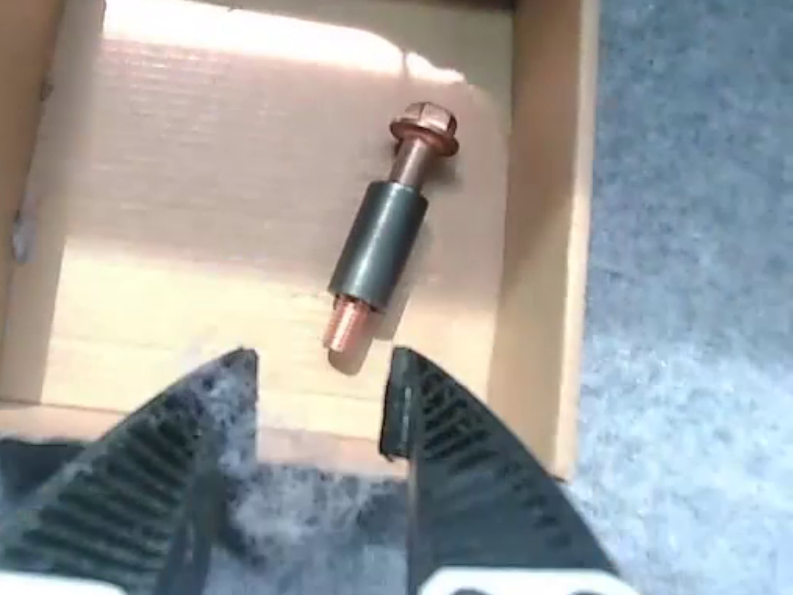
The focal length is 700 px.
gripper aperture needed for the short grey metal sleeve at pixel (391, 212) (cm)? About 1.7 centimetres
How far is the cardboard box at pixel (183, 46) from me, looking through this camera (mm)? About 216 millimetres
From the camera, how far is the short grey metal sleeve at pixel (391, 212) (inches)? About 7.5 inches
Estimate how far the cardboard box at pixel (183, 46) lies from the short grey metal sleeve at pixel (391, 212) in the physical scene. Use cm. About 8.4 centimetres
